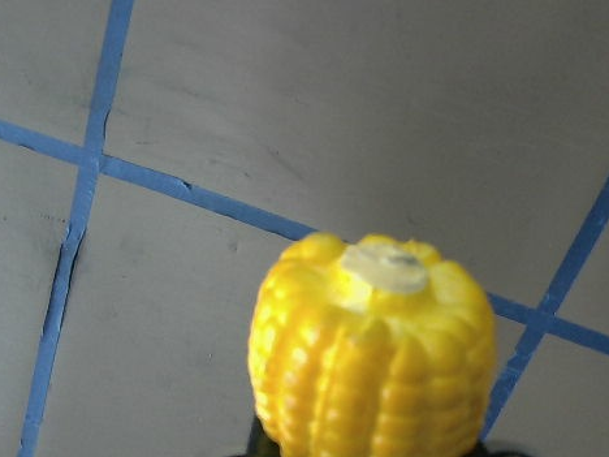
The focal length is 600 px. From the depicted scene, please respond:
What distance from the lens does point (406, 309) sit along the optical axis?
10.6cm

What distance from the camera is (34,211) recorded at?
1.045 feet

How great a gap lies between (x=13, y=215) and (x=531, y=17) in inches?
10.81

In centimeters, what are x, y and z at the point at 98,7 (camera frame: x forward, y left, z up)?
(27.6, 9.6, 10.3)

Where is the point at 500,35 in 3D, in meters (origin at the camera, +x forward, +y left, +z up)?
(0.259, -0.086, 0.084)

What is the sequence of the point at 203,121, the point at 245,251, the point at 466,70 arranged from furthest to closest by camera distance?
the point at 245,251
the point at 203,121
the point at 466,70

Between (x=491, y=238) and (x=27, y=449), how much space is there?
305mm

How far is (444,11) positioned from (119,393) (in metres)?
0.272

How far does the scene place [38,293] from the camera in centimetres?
33.7

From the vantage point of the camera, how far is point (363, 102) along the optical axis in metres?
0.277

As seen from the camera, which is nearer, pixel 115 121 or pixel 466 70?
pixel 466 70

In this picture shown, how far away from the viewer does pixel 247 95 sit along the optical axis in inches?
11.12

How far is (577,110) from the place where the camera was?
0.266 meters

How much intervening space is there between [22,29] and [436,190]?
0.700 feet

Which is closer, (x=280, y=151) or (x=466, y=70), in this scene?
(x=466, y=70)

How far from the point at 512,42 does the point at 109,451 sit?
0.320m

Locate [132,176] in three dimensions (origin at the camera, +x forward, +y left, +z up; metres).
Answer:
(0.304, 0.087, 0.026)

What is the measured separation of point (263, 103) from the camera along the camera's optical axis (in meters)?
0.283

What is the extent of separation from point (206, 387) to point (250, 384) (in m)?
0.026

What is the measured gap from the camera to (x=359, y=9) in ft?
0.861

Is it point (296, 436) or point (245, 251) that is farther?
point (245, 251)

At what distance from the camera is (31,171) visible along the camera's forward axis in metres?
0.311

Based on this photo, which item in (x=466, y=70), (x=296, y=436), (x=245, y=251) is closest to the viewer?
(x=296, y=436)
